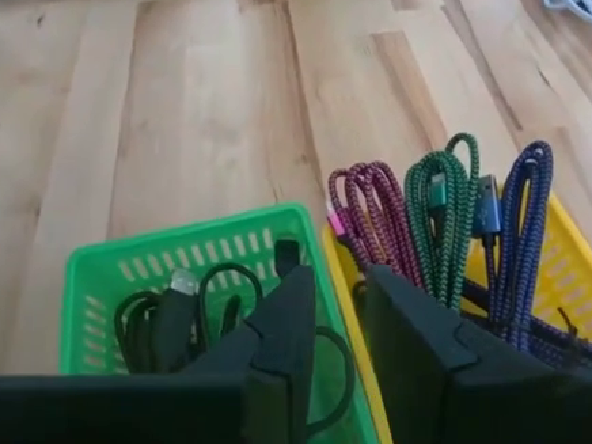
1. Cutting the print down the middle and keeping only the right piece, would you still have most of the yellow basket at pixel (x=579, y=288)?
yes
2. Trimming one side off the image so that the yellow basket at pixel (x=579, y=288) stays in, which side goes, the right or left?
left
3. Gust hitting the green basket at pixel (x=117, y=268) on its outward-facing side: would it move left or right in the photo?
right
